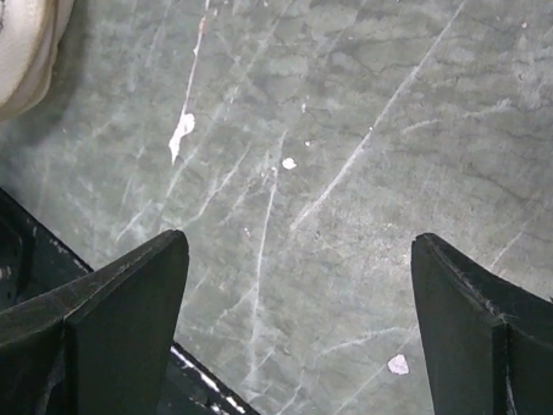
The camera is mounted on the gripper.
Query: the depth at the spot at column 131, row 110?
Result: ~0.344m
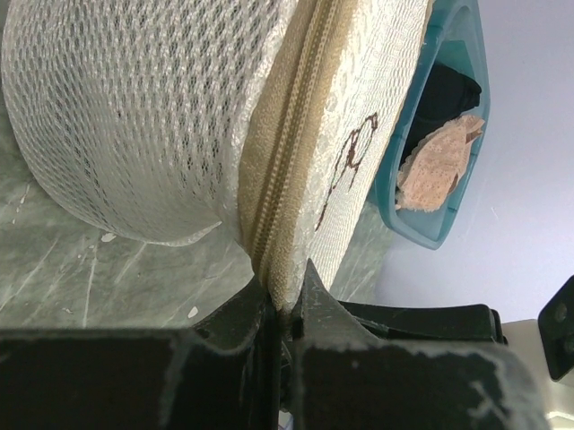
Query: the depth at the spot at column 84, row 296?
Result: ~0.233m
